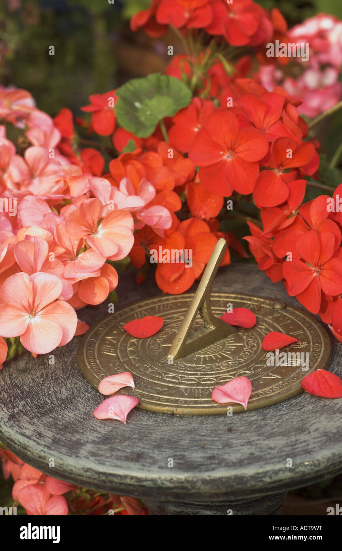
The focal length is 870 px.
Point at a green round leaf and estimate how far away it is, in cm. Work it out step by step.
Pixel: (149, 102)
Edge pixels: (117, 118), (186, 85)
Size in the image = sqrt((186 - 117)**2 + (118 - 85)**2) = 76 px
Actual size ~ 6.7 cm
Distance = focal length * actual size / size in the image = 870 * 6.7 / 76 = 76.7 cm
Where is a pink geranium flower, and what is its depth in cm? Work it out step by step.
Pixel: (133, 202)
Edge pixels: (90, 181), (171, 222)
Size in the image = sqrt((171 - 90)**2 + (222 - 181)**2) = 91 px
Actual size ~ 6.5 cm
Distance = focal length * actual size / size in the image = 870 * 6.5 / 91 = 62.1 cm
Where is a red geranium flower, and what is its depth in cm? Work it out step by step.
Pixel: (228, 154)
Edge pixels: (223, 111), (230, 194)
Size in the image = sqrt((230 - 223)**2 + (194 - 111)**2) = 83 px
Actual size ~ 6.0 cm
Distance = focal length * actual size / size in the image = 870 * 6.0 / 83 = 62.9 cm
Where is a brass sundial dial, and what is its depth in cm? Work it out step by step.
Pixel: (203, 349)
Edge pixels: (77, 356), (330, 345)
Size in the image = sqrt((330 - 77)**2 + (356 - 345)**2) = 253 px
Actual size ~ 17.5 cm
Distance = focal length * actual size / size in the image = 870 * 17.5 / 253 = 60.2 cm
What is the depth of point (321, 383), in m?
0.556
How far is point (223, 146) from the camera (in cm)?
62.9
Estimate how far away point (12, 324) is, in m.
0.559
